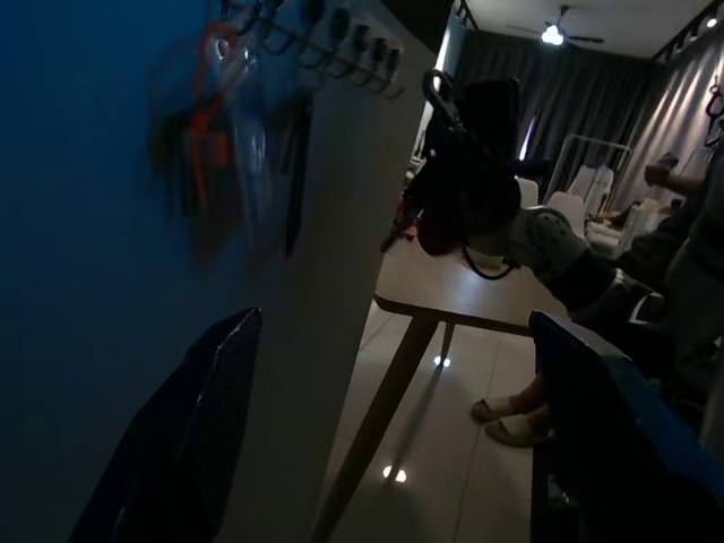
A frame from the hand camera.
**Question:** Any wooden table in view?
**Answer:** yes

**Question:** the depth at the surface at (326, 53) (centimeters)? Reply in plain English.
**Answer:** Seen from the camera, the surface at (326, 53) lies at a depth of 30.4 cm.

